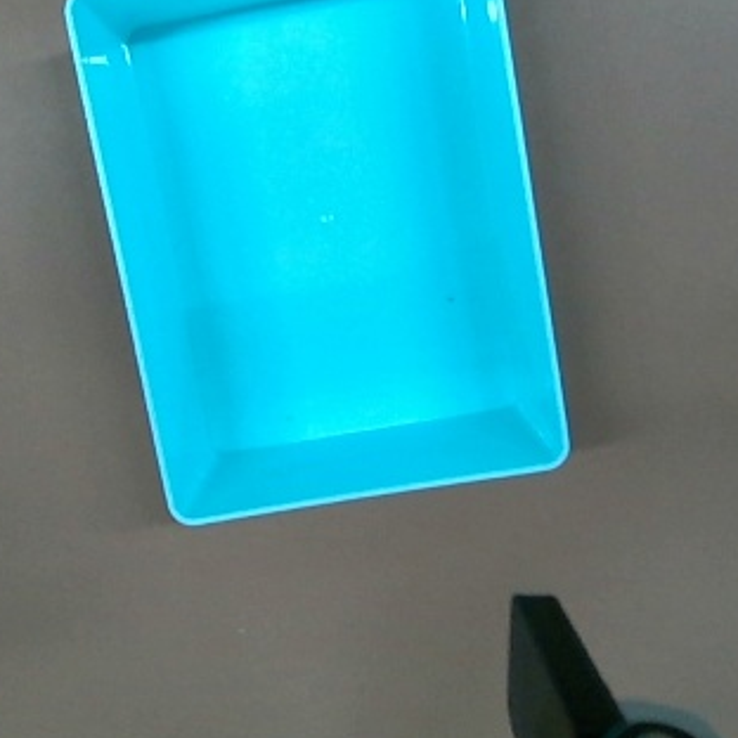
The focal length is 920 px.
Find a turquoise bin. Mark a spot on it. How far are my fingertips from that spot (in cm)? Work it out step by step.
Where the fingertips would meet: pixel (250, 616), depth: about 16.4 cm
Turquoise bin: pixel (318, 221), depth: about 60.8 cm
Ahead = object depth - fingertip depth = 60.8 - 16.4 = 44.4 cm
Right of the fingertips: about 1.5 cm
Down from the fingertips: about -10.1 cm
Total distance = sqrt(ahead^2 + right^2 + down^2) = sqrt(44.4^2 + 1.5^2 + (-10.1)^2) = 45.6 cm
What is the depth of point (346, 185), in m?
0.604
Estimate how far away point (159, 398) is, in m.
0.550
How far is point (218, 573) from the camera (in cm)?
65.1
